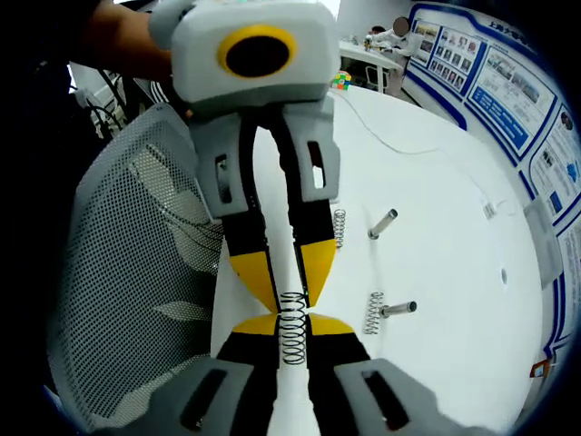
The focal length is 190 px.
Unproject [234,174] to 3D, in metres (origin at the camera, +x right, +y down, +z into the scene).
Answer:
(-0.031, -0.026, 0.094)

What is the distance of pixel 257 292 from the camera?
10.5 cm

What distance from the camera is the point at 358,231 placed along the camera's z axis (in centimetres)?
24.9

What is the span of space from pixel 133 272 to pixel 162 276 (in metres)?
0.04

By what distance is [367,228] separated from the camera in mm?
252

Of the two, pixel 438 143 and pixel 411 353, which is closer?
pixel 411 353

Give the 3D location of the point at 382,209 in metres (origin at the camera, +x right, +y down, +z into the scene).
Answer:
(0.136, -0.023, 0.271)

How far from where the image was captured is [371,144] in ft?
1.14

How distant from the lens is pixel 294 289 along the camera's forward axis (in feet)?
0.68

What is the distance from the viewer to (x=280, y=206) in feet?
0.84

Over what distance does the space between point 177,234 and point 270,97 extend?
0.19 metres

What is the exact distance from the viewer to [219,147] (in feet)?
0.30

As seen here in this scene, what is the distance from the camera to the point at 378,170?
31.2cm

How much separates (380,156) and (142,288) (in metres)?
0.43

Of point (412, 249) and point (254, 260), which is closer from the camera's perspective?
point (254, 260)

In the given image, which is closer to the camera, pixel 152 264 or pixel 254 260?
pixel 254 260

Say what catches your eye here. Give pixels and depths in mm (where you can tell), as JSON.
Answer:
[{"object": "pin", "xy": [382, 222], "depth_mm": 214}, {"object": "spring", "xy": [292, 328]}]

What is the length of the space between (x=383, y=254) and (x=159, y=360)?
1.018 feet
